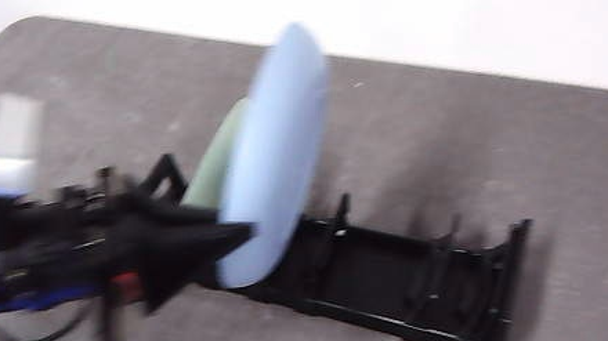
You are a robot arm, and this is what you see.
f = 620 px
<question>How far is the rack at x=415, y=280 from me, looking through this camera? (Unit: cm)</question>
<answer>~63.6cm</answer>
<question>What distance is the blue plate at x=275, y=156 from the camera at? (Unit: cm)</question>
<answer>~42.5cm</answer>
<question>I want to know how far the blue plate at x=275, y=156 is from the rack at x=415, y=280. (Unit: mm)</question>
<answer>~273mm</answer>
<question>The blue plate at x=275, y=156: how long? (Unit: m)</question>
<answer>~0.198m</answer>
